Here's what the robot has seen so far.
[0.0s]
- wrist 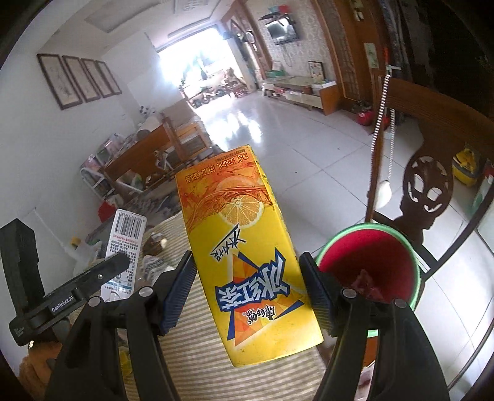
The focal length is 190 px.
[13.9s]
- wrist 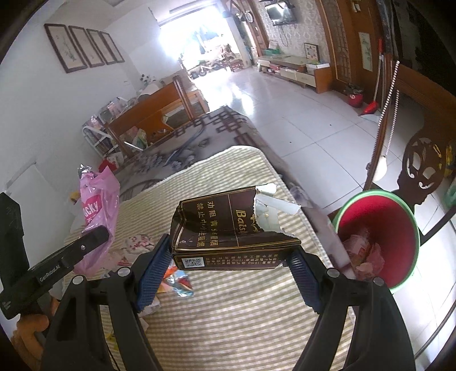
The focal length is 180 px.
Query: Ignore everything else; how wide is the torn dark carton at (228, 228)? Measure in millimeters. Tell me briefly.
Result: Probably around 49 millimetres.
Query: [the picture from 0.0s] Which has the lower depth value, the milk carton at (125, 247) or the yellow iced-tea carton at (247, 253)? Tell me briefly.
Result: The yellow iced-tea carton is closest.
